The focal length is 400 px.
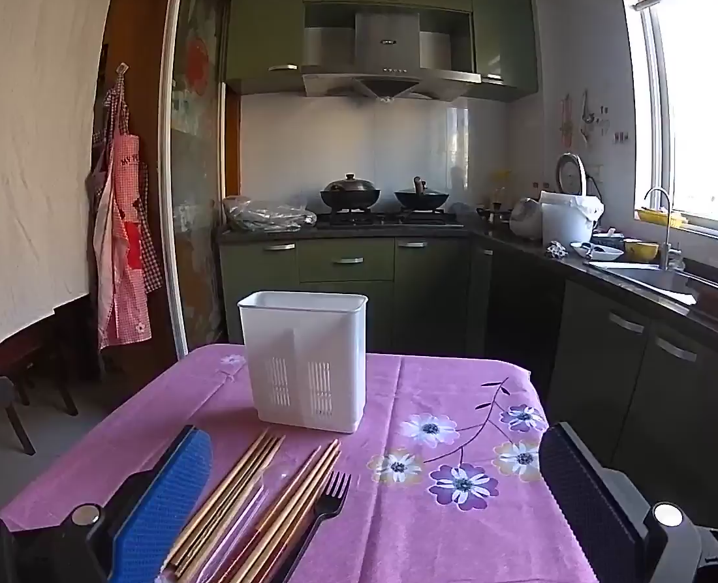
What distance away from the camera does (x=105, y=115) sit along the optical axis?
47.41 inches

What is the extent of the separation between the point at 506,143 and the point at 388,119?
803mm

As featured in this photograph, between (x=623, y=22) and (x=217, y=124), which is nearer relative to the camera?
(x=623, y=22)

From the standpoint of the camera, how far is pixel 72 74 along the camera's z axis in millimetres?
976

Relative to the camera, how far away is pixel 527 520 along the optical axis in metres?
0.306

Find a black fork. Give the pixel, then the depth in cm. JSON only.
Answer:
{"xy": [311, 532], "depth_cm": 30.7}

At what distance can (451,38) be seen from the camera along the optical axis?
219.0 centimetres

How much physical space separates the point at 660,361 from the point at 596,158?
52.10 inches

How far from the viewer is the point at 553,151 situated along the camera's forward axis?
1958 millimetres

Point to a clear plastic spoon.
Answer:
(238, 525)

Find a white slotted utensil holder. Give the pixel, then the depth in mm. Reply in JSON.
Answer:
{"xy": [305, 360], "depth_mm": 444}

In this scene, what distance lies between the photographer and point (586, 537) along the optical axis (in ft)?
0.230

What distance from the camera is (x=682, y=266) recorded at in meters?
1.103

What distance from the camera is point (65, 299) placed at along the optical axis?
1092 millimetres

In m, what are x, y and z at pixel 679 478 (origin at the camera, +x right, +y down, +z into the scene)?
(0.687, 0.387, 0.582)

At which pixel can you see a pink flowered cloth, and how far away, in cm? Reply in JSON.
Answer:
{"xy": [425, 574], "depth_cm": 25.9}

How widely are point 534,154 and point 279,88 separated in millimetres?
1550

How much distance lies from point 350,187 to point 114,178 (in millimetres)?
1187

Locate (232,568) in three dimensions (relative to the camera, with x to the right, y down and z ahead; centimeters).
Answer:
(-10.6, 22.4, 26.0)

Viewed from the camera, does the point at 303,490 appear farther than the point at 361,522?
Yes

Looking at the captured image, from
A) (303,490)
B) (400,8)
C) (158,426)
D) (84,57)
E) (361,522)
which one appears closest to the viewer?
(361,522)
